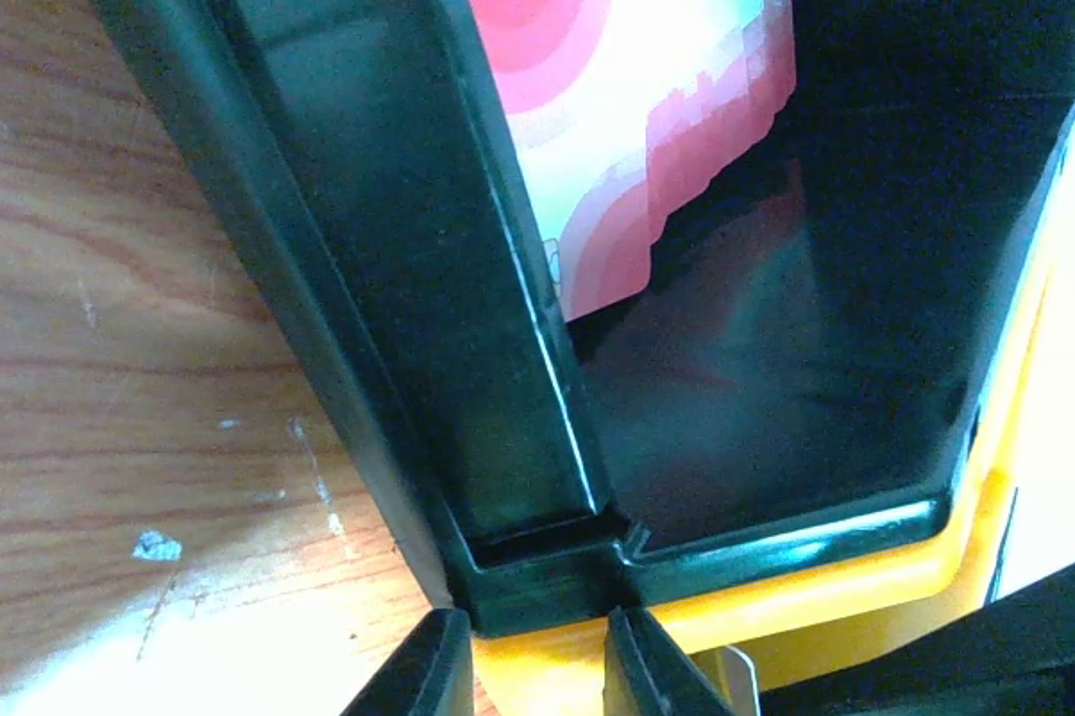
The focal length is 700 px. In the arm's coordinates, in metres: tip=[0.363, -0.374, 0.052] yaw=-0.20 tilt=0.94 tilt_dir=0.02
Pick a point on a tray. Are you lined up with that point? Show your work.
Tray: at (818, 591)
Where the gripper would land if lowered vertically: (535, 652)
Offset right in the image ≈ 0.020 m
Offset up in the image ≈ 0.010 m
Image right, in the arm's axes = (cos(yaw), sin(yaw)) = (cos(-0.20), sin(-0.20)) = (0.980, -0.199)
Image up, in the arm's axes = (-sin(yaw), cos(yaw)) = (0.199, 0.980)
Move = offset right × image right + offset up × image up = 0.020 × (0.980, -0.199) + 0.010 × (0.199, 0.980) = (0.022, 0.006) m
New position = tip + move = (0.363, -0.374) + (0.022, 0.006) = (0.385, -0.368) m
Distance to move = √(0.022² + 0.006²) = 0.023 m
Lined up (within 0.02 m)? 0.023 ≥ 0.02, so no
